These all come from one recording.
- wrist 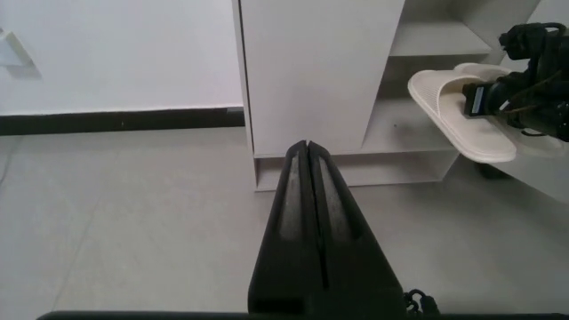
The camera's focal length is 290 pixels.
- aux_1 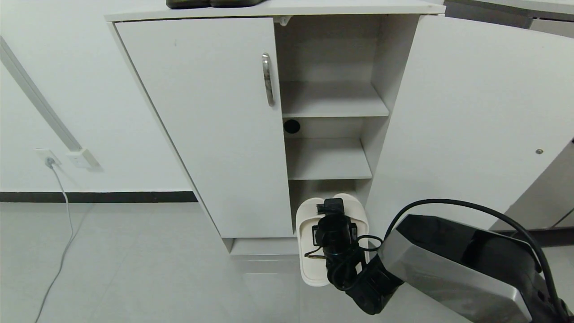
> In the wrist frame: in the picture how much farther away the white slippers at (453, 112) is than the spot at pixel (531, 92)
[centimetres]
Approximately 8.3cm
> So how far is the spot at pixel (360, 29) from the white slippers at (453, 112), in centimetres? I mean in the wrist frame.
Approximately 17.0cm
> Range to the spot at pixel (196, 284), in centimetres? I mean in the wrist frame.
Approximately 53.9cm
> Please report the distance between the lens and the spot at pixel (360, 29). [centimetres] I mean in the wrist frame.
Approximately 39.9cm
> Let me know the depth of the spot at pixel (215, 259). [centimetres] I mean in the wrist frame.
Approximately 57.0cm
